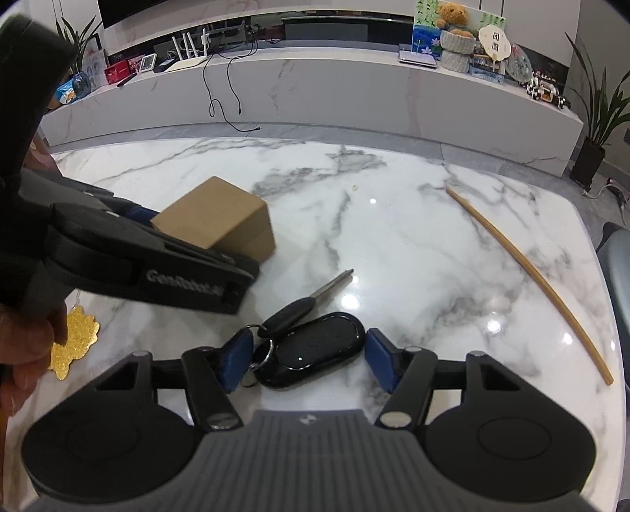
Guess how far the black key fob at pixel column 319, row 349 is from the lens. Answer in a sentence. That's 149mm.
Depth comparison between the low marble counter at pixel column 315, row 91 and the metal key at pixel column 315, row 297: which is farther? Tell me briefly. the low marble counter
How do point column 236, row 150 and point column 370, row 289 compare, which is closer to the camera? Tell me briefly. Point column 370, row 289, I think.
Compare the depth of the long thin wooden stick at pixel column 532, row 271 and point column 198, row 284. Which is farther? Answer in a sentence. The long thin wooden stick at pixel column 532, row 271 is deeper.
